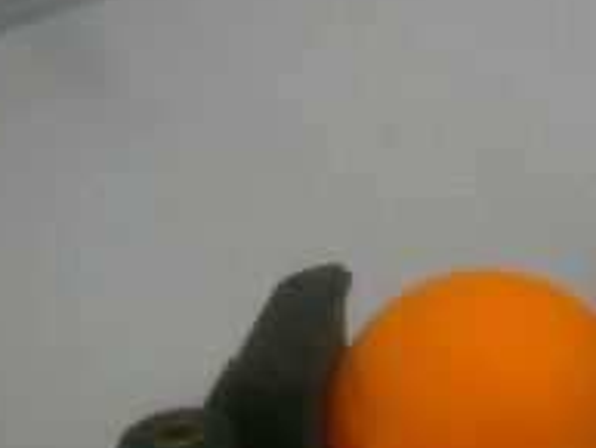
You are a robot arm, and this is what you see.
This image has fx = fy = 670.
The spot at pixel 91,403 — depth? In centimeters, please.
around 19.0 centimetres
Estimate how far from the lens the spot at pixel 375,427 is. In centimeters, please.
around 7.5 centimetres
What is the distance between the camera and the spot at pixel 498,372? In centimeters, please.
around 7.1 centimetres
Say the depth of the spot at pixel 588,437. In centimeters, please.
around 6.8 centimetres
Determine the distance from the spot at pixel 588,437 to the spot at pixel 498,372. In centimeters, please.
around 1.2 centimetres
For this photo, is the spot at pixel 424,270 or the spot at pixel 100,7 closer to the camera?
the spot at pixel 424,270
